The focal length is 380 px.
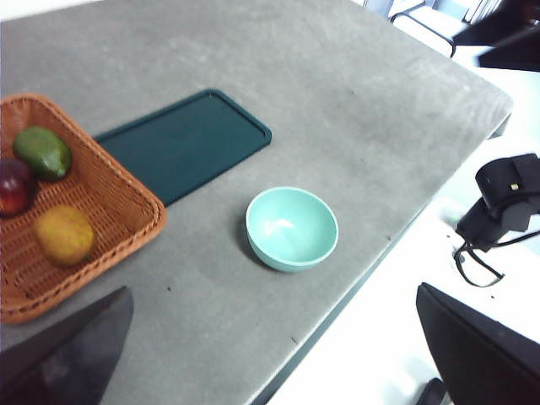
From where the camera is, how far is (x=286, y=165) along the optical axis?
62.4cm

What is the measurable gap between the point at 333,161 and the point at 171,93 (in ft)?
1.013

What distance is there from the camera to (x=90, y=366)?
9.9 centimetres

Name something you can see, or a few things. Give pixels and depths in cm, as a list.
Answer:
- dark red fruit [15, 185]: 43.4 cm

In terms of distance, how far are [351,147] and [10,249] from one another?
20.69 inches

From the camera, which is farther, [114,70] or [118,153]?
[114,70]

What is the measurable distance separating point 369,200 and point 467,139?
0.307m

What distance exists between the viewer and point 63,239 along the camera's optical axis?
41.1 centimetres

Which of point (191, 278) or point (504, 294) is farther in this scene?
point (504, 294)

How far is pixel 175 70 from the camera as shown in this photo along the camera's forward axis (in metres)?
0.720

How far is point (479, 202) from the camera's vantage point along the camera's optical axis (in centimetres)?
55.9

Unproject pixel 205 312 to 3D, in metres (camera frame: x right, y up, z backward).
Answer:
(-0.082, -0.127, -0.446)

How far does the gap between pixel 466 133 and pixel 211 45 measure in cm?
55.2

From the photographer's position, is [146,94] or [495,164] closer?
[495,164]

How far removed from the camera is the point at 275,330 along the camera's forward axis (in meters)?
0.450

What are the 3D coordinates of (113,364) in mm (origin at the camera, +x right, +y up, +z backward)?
(-47, -47, -111)

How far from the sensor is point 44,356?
0.082m

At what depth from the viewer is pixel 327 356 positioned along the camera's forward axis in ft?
1.453
